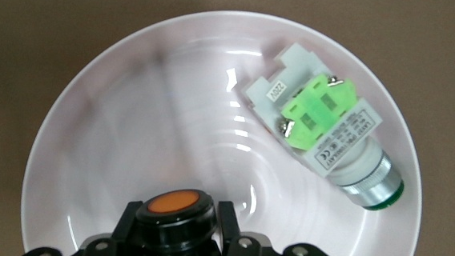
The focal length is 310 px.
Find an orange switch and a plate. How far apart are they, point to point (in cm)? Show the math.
Orange switch: at (175, 202), depth ≈ 13.3 cm
Plate: at (135, 121), depth ≈ 15.0 cm
Difference in the image plane ≈ 4.0 cm
Depth difference = 15.0 - 13.3 = 1.7 cm
Straight-line distance = sqrt(difference in the image plane^2 + depth difference^2) = sqrt(4.0^2 + 1.7^2) = 4.3 cm
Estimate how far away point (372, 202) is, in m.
0.14
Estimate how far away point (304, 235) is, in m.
0.16
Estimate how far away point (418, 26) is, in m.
0.16
